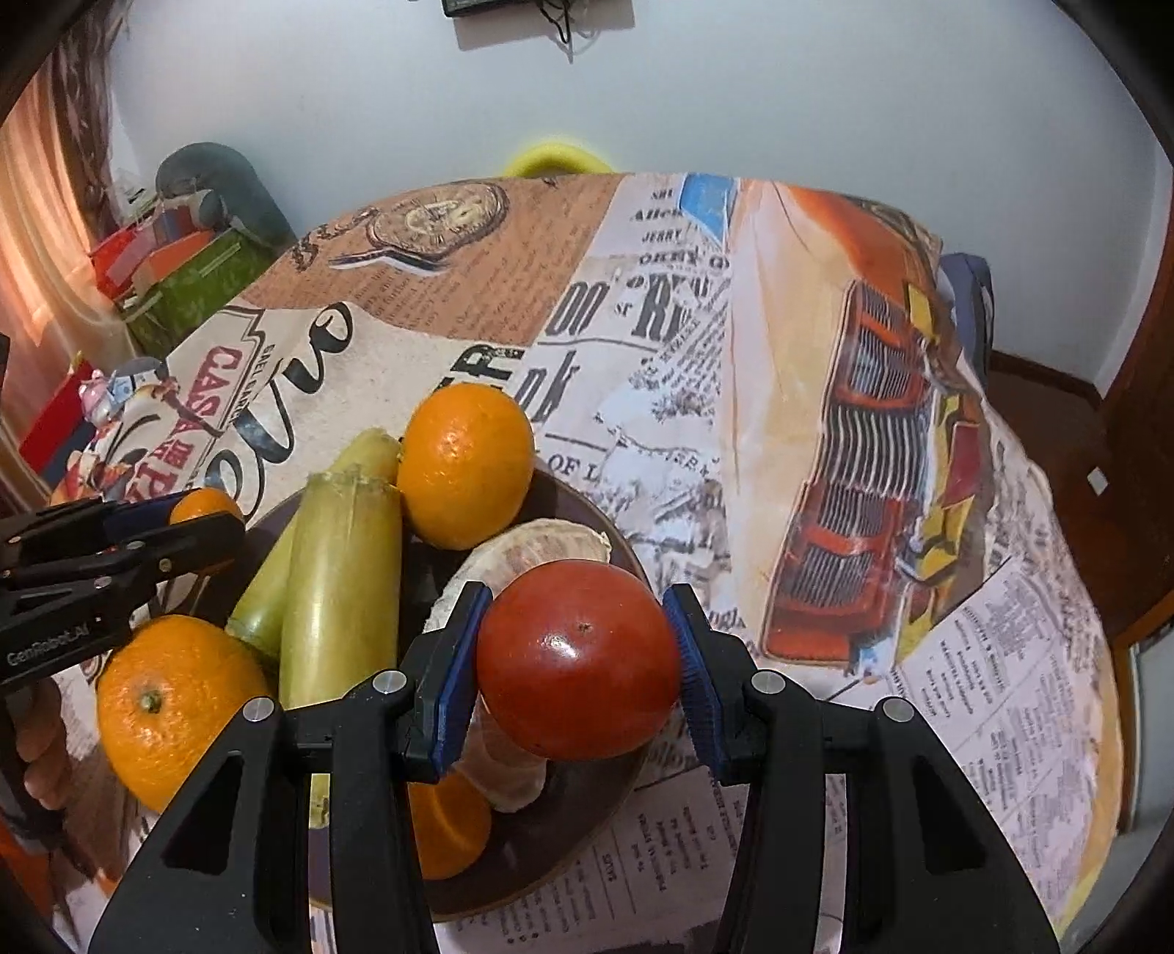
Query: From the camera's point of view, is the dark round plate at pixel (532, 842) or the newspaper-print cloth at pixel (735, 362) farther away?
Result: newspaper-print cloth
Query: Give your best guess for how wide the small orange at pixel (467, 468) is. (Unit: cm) Digits only.
Result: 4.6
Query: How far away from the viewer does the small orange at pixel (467, 468) sit (cm)? Digits only.
Result: 14.7
Query: between the green bag at pixel (230, 263) and the red tomato at pixel (577, 647) which is further from camera
Result: green bag
